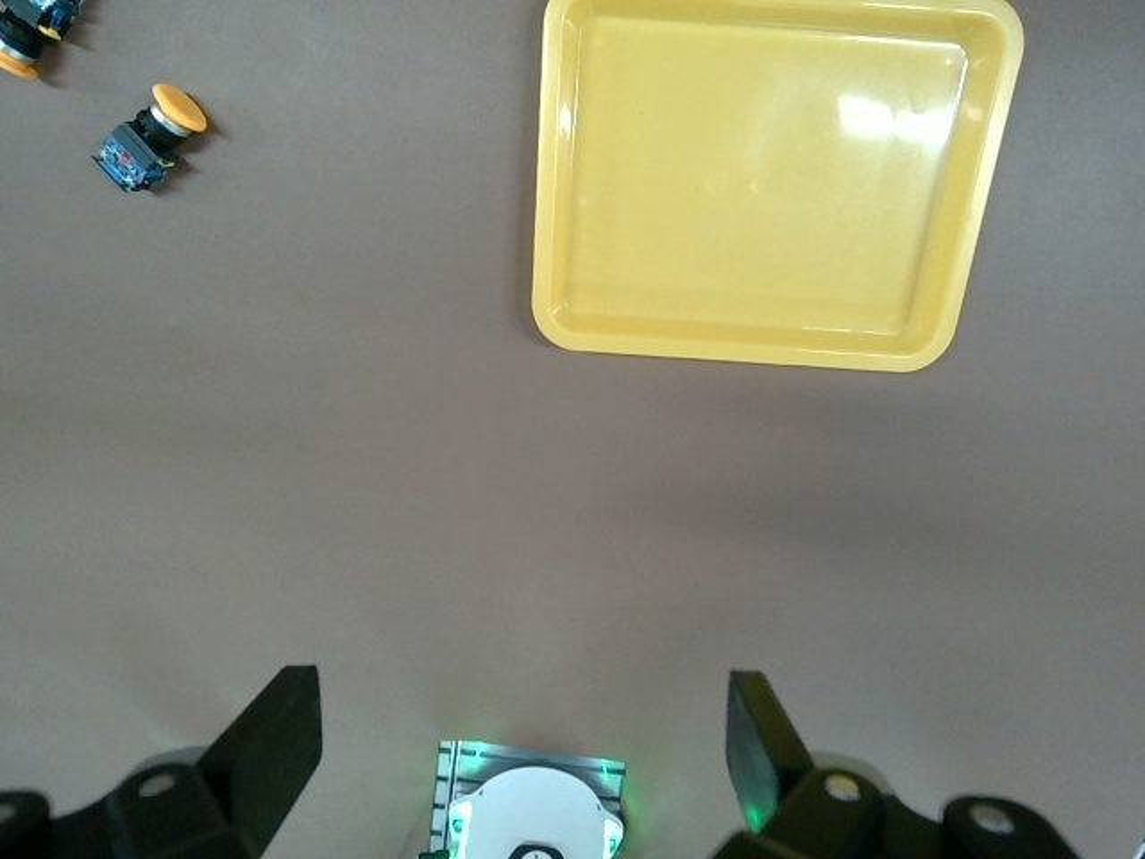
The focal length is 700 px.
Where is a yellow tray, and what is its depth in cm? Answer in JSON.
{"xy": [770, 179], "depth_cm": 53.0}
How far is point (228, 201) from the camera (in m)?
0.544
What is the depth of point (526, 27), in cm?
49.9
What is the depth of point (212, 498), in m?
0.629
